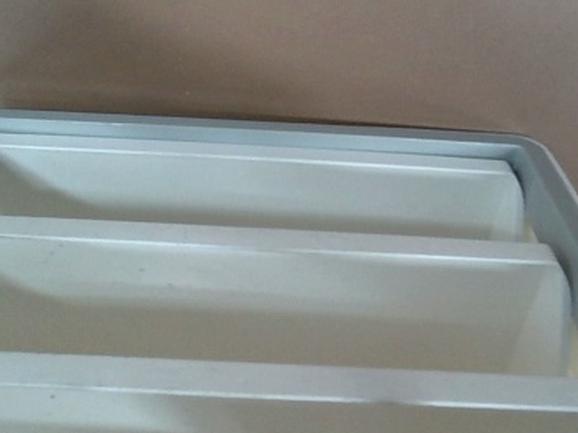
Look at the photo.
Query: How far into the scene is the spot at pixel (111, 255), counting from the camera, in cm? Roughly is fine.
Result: 22 cm
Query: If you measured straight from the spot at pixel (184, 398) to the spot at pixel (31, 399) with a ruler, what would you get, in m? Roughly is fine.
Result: 0.04 m
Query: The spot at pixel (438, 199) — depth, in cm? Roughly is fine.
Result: 28 cm
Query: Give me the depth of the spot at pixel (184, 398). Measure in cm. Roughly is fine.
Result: 16 cm
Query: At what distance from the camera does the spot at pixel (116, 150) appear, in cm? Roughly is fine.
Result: 28 cm
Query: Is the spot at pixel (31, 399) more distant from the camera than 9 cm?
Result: Yes
